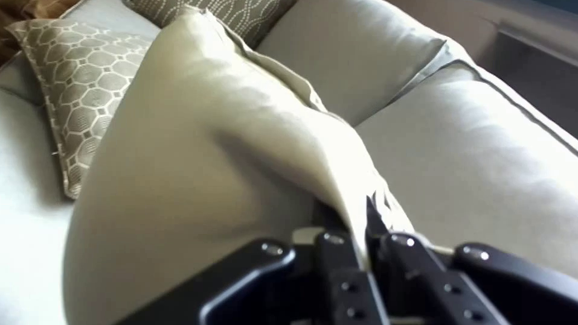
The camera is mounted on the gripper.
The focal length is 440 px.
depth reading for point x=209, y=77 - 16.4 centimeters
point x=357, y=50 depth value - 105.5 centimeters
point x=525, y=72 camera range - 138.3 centimeters
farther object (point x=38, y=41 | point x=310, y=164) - point x=38, y=41
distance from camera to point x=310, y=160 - 14.2 centimeters
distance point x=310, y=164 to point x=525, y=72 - 144.4 centimeters
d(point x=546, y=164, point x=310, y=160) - 51.3 centimeters
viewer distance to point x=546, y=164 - 55.8 centimeters
